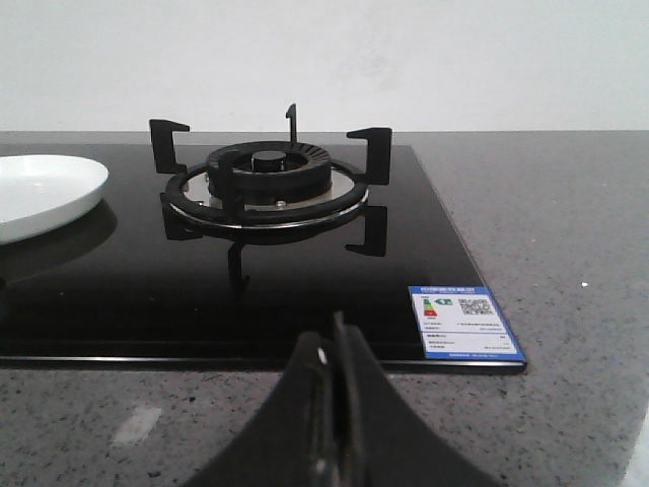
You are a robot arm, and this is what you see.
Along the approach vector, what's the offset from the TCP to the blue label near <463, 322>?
about 13.5 cm

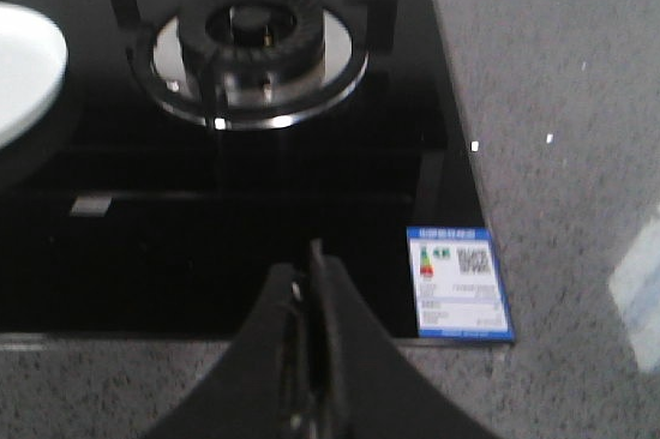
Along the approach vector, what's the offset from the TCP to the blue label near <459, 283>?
about 17.2 cm

